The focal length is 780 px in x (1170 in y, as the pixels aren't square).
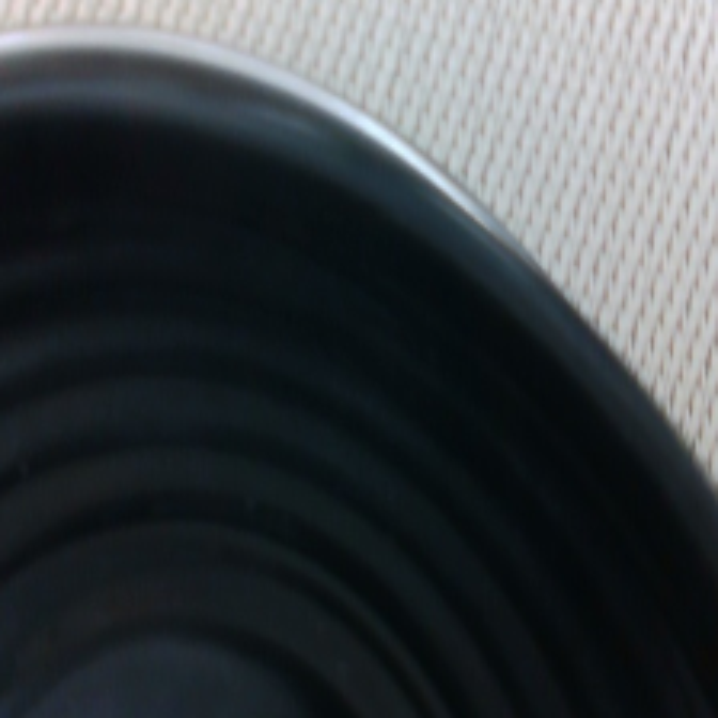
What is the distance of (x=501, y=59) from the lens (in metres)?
0.110

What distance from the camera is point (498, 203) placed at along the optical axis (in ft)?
0.361

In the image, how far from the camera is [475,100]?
0.361 ft

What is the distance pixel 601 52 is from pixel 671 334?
2.8cm

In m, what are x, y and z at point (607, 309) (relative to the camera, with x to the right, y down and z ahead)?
(0.033, -0.005, 0.110)

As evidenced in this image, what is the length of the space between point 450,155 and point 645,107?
0.090 ft

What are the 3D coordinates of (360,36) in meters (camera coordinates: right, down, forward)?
(-0.001, -0.030, 0.110)

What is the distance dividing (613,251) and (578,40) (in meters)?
0.020

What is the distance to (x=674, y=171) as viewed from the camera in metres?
0.110

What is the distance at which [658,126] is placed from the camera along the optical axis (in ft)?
0.363

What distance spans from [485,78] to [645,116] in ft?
0.074

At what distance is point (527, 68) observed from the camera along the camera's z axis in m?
0.110

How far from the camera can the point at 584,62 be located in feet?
0.363

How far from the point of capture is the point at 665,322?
0.110m

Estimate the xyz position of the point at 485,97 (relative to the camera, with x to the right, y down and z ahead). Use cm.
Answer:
(1.6, -2.4, 11.0)

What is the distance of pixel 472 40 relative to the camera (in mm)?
110
